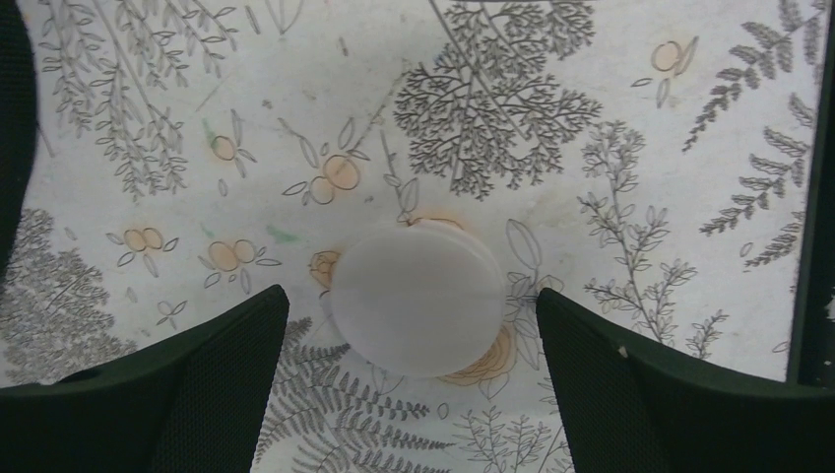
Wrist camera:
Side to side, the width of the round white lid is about 6.7 centimeters.
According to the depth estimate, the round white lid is 15.6 centimeters from the camera.
